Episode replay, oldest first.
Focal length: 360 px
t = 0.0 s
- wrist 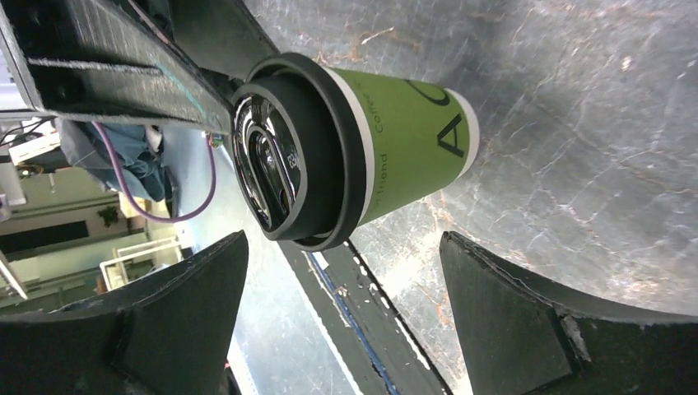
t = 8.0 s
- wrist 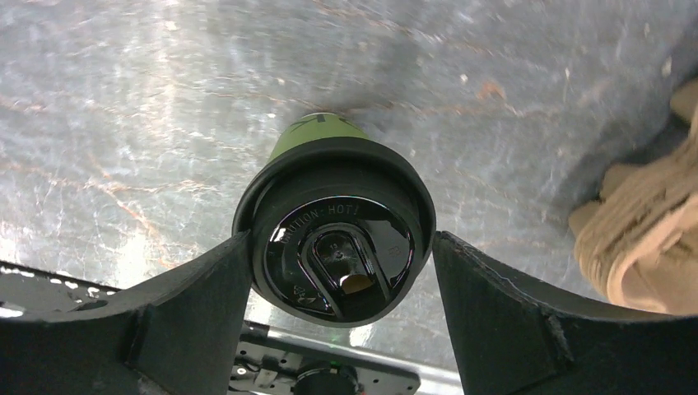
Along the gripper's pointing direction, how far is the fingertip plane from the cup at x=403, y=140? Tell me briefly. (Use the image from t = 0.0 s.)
About 35 mm, forward only.
